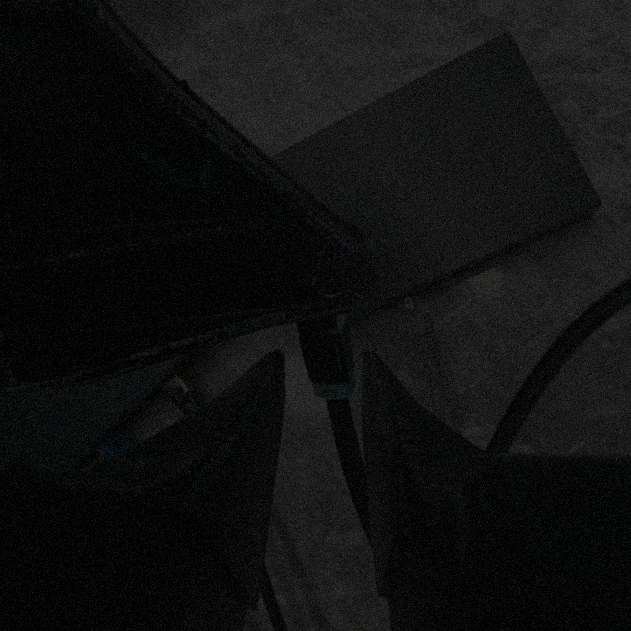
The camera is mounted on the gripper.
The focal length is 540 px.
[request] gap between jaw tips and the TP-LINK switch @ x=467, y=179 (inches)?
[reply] ~6.1 inches
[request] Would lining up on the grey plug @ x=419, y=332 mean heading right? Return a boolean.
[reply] True
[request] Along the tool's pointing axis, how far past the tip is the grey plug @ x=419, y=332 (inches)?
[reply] ~3.2 inches
